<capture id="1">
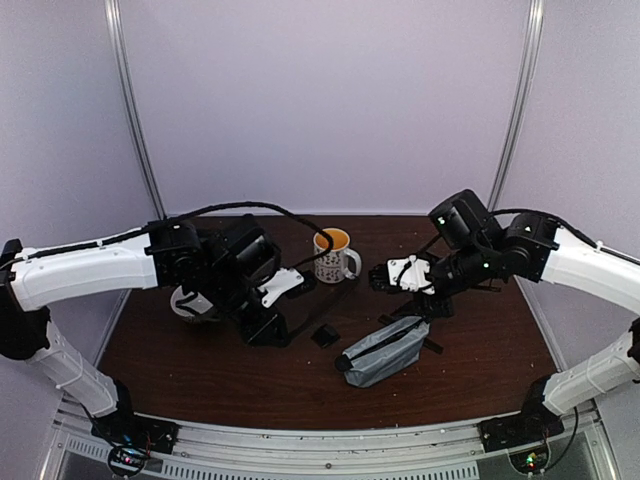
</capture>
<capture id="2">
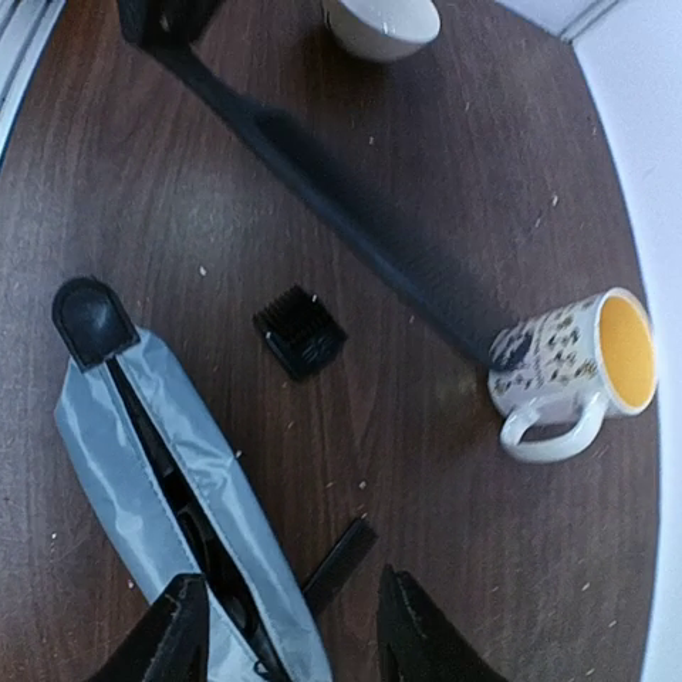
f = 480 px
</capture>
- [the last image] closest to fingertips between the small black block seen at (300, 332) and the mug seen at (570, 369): small black block
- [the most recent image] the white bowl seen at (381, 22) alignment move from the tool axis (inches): 3.2 to the right, 7.8 up
